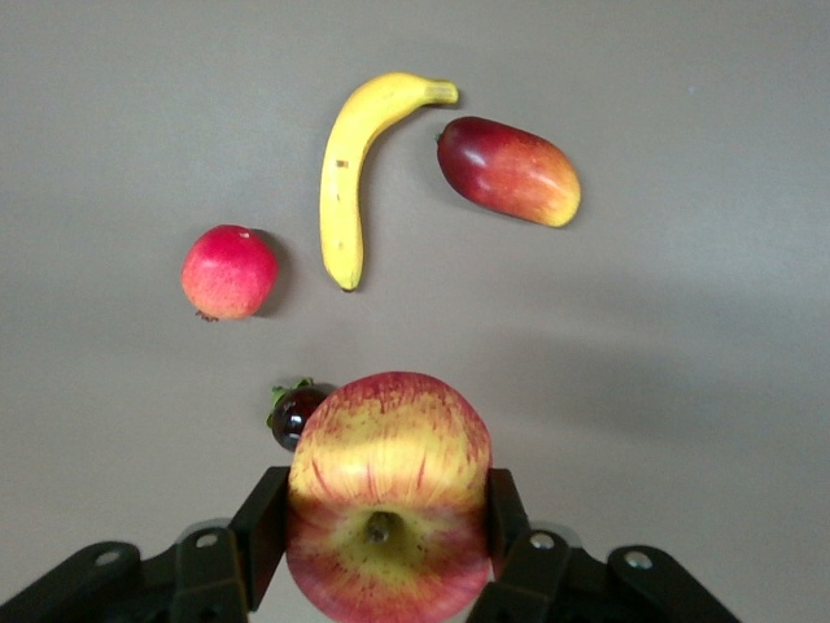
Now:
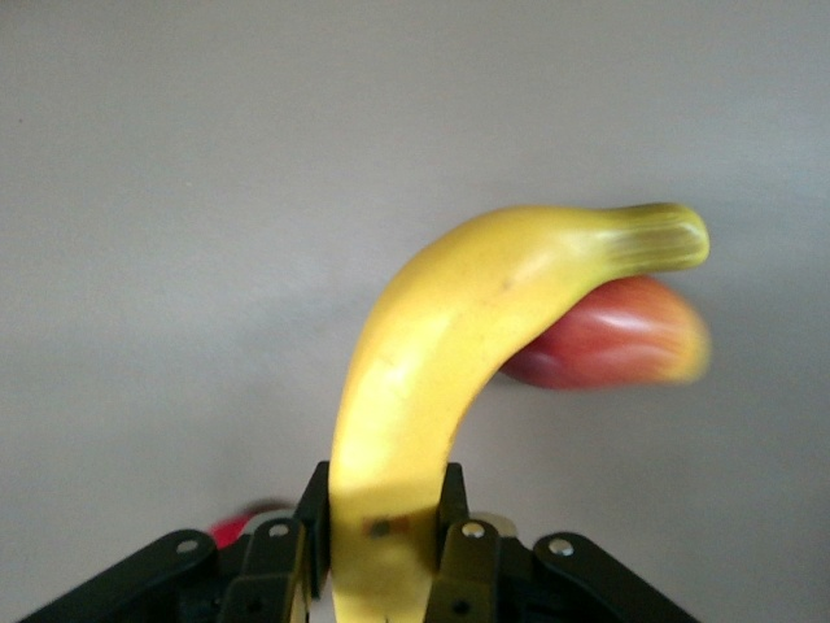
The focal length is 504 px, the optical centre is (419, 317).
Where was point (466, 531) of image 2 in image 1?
on the gripper
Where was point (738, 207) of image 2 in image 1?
[641, 138]
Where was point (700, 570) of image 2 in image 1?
[528, 372]
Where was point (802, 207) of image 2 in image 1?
[679, 153]
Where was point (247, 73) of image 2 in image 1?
out of view
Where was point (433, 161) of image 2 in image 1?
[457, 30]
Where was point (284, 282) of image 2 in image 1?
[325, 78]
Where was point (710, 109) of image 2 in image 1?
[648, 64]
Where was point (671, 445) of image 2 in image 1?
[540, 283]
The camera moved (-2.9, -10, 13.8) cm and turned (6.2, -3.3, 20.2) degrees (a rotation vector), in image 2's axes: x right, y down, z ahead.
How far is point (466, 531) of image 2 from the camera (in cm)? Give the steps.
Same point in image 1: it moves with the camera, so can't triangulate
Depth ≈ 11.8 cm
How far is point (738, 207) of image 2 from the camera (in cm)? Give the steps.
Same point in image 1: (641, 138)
Lens distortion: small
With the camera's turn undone = (641, 138) rotated by (-6.2, 3.3, -20.2) degrees = (601, 124)
Disparity in x = 601 − 738 = -137 px
Pixels from centre = 601 − 419 = 182 px
Depth = (focal length × move right − pixels from centre × move ahead) / disparity = (504 × (-2.9) − 182 × 13.8) / (-137) = (-1461.6 − 2511.6) / (-137) = -3973.2 / (-137) = 29.0 cm
